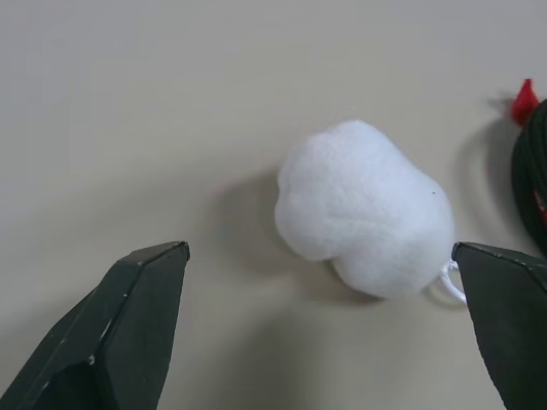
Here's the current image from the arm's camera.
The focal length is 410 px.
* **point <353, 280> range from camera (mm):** 125
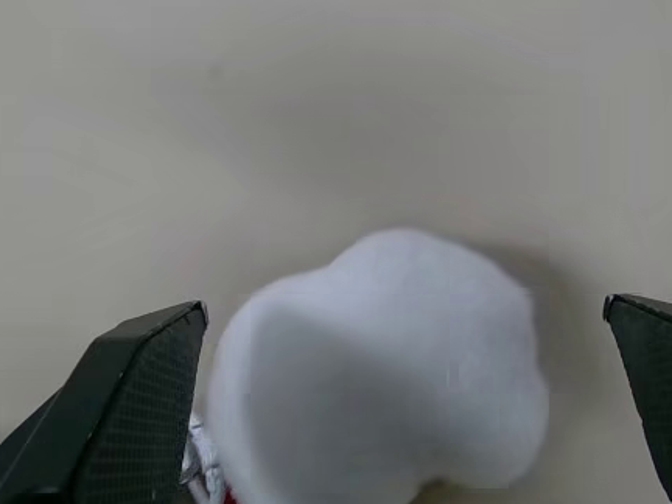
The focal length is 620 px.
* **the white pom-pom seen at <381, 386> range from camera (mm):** 106
